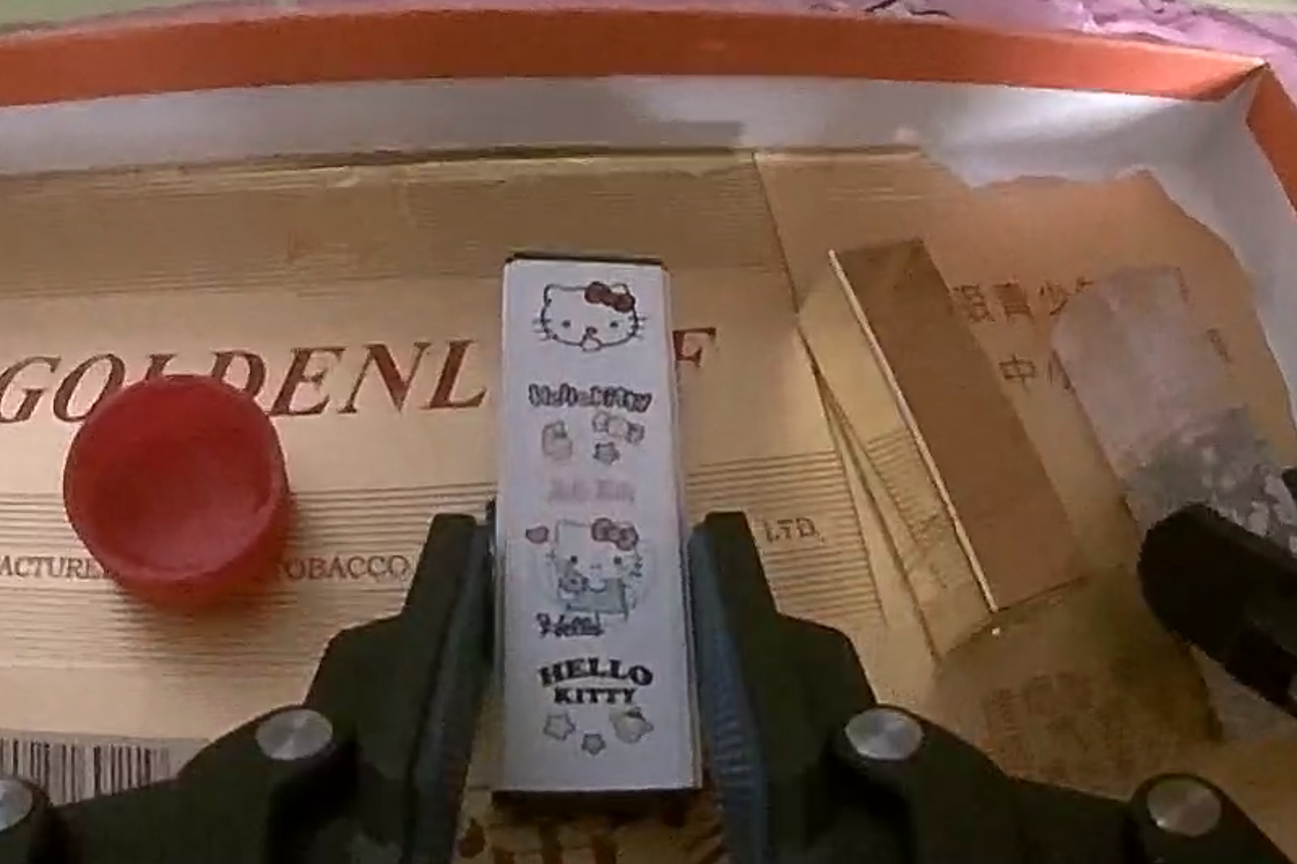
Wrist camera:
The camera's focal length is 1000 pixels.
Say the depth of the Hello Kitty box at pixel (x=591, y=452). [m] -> approx. 0.127 m
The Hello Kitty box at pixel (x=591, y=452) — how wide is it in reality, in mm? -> approx. 24 mm
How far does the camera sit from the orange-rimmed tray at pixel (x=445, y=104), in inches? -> approx. 6.2 in
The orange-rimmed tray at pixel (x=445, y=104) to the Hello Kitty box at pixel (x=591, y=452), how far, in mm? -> approx. 64 mm
